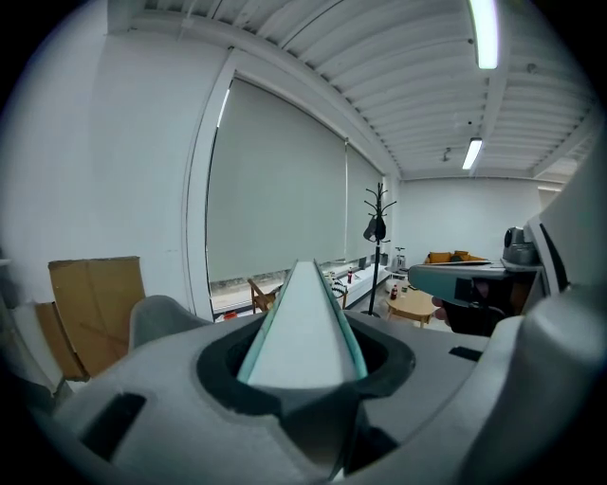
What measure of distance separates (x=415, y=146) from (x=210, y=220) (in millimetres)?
3822

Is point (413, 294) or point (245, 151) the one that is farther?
point (413, 294)

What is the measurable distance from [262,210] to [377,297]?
247.8 centimetres

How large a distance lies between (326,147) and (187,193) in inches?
67.59

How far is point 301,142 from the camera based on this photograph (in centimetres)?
138.2

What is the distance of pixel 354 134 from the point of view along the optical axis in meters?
1.872

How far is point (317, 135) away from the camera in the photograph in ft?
5.055

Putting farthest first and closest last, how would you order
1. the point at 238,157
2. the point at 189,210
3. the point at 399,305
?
the point at 399,305 > the point at 238,157 > the point at 189,210

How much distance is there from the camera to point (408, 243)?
378.8 centimetres

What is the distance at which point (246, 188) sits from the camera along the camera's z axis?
1060mm

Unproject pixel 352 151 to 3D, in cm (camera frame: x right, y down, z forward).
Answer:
(83.2, -156.5, 212.5)

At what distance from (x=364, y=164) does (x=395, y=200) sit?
1.575 metres

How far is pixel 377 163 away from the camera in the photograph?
2698 mm

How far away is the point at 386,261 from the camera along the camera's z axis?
10.482ft

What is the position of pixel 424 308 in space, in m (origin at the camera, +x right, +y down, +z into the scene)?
(1.214, 0.661, 1.111)

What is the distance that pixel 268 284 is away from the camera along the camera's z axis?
142.1cm

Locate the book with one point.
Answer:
[303, 322]
